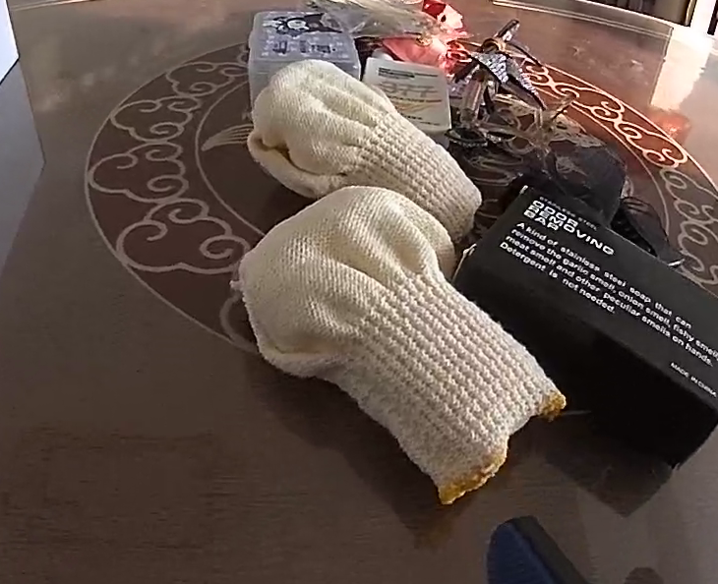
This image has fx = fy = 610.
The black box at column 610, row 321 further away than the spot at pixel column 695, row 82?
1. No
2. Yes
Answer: 1
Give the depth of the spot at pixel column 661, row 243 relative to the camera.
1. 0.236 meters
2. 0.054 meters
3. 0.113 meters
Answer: 1
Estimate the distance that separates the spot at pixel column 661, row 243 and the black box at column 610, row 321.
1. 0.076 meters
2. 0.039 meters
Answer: 1
